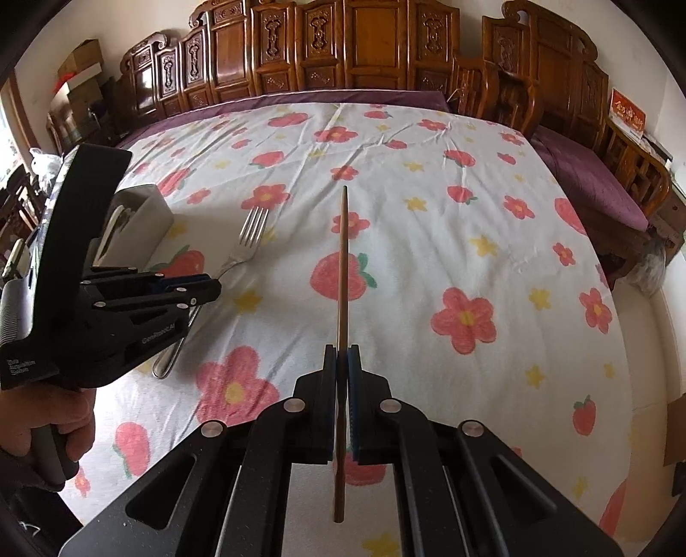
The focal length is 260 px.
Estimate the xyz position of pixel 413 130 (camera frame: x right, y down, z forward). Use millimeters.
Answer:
(119, -264, 372)

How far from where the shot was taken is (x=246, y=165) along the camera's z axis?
335mm

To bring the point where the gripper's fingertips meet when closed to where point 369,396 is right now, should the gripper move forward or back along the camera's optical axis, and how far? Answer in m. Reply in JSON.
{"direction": "back", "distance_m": 0.043}

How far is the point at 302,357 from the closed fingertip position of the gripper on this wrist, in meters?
0.060

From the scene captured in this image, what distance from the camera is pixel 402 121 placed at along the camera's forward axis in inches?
15.64

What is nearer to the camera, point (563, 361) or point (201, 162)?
point (563, 361)

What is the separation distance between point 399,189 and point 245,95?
1224 mm

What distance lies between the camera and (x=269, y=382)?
6.75 inches

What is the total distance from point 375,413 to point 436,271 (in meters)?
0.163

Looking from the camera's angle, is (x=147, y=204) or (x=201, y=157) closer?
(x=147, y=204)

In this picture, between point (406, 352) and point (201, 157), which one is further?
point (201, 157)

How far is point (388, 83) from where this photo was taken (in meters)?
0.853

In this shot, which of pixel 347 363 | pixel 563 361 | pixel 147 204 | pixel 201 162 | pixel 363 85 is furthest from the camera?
pixel 363 85

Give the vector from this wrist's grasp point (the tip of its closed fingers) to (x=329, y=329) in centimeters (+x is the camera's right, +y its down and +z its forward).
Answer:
(-1.0, -0.7, 6.3)

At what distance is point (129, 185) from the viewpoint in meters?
0.374

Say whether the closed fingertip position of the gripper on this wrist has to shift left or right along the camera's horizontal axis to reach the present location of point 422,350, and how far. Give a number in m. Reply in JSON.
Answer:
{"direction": "right", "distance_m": 0.056}

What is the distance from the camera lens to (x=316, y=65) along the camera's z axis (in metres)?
0.842

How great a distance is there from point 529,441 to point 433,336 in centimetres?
11.5

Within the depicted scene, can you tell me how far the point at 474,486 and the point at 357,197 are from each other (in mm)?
271

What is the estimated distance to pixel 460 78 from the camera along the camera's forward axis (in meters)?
0.635

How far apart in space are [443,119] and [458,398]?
19.36 inches

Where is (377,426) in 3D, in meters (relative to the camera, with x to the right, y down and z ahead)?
(0.011, 0.043, 0.074)

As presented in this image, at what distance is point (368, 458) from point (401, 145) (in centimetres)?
38.7

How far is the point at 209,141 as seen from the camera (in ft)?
1.368

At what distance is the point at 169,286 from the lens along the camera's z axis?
156 millimetres

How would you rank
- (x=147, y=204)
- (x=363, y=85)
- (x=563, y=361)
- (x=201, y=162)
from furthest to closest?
(x=363, y=85)
(x=201, y=162)
(x=147, y=204)
(x=563, y=361)

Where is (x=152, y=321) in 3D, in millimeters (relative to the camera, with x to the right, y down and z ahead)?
(-96, 16, 109)
